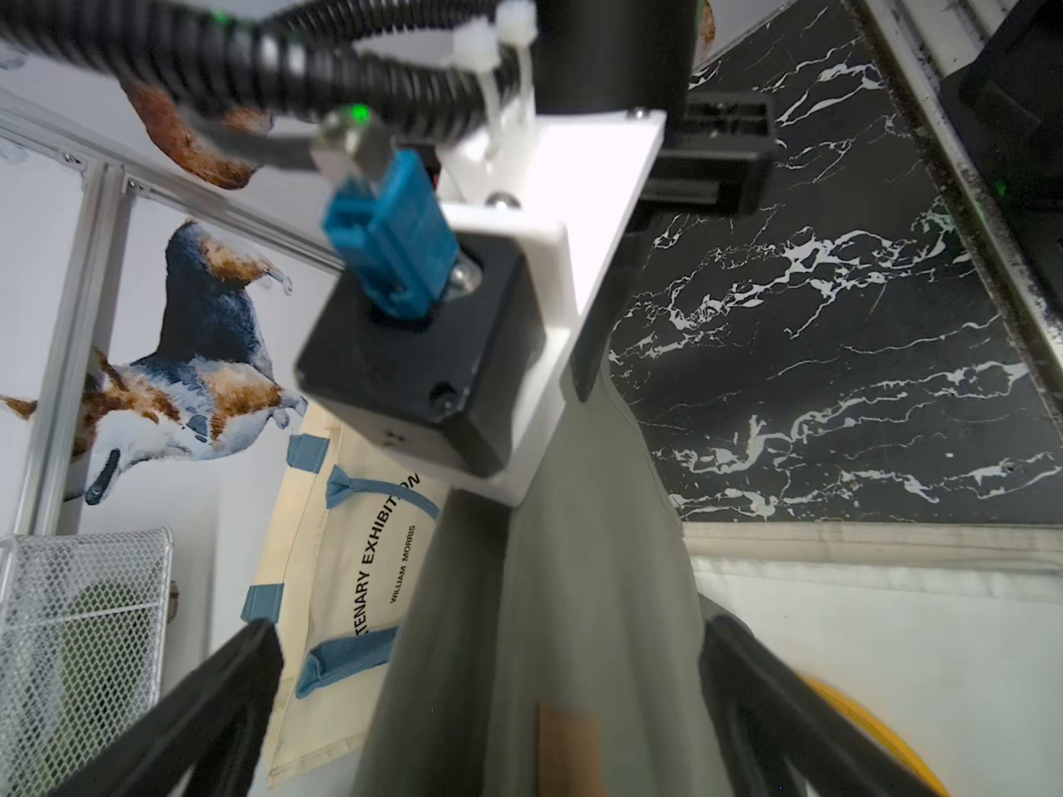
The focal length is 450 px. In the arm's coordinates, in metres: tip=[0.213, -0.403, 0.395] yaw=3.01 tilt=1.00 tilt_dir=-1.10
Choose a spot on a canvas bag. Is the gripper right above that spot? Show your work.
Canvas bag: pixel (350, 527)
Spot straight below the gripper: (791, 563)
Error right in the image ≈ -0.325 m
Error up in the image ≈ 0.030 m
Image right, in the arm's axes = (cos(yaw), sin(yaw)) = (cos(3.01), sin(3.01)) = (-0.991, 0.131)
Image up, in the arm's axes = (-sin(yaw), cos(yaw)) = (-0.131, -0.991)
Move = error right × image right + error up × image up = -0.325 × (-0.991, 0.131) + 0.030 × (-0.131, -0.991) = (0.318, -0.072) m
Target = tip + move = (0.213, -0.403) + (0.318, -0.072) = (0.531, -0.475) m
Distance to move = √(0.318² + (-0.072)²) = 0.326 m
Lined up (within 0.02 m)? 0.326 ≥ 0.02, so no
